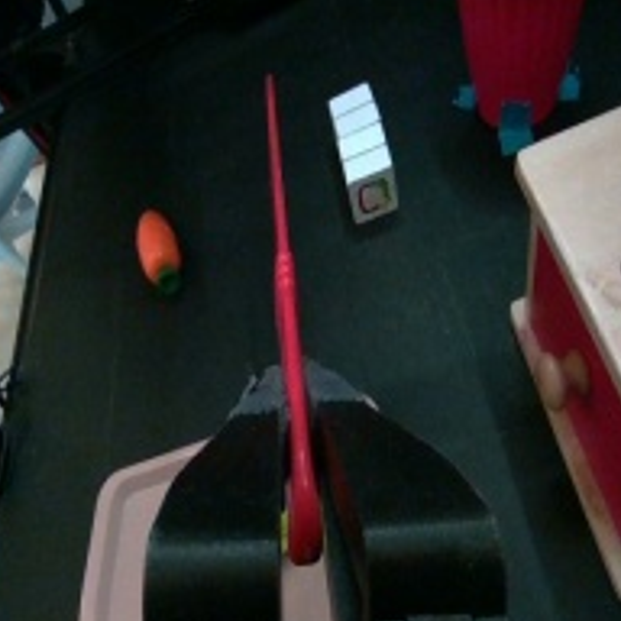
Can you tell how far point <166, 399> is from the camera?
=> I'd say 40.9 centimetres.
Distance of point <85, 234> from the lens?
=> Roughly 54.1 centimetres.
which is nearer, point <548, 289> or point <302, 276>
=> Point <548, 289> is in front.
please estimate depth for point <580, 464>
=> Roughly 29.9 centimetres from the viewpoint.
Report the depth value at point <444, 63>.
=> 50.4 centimetres or so.
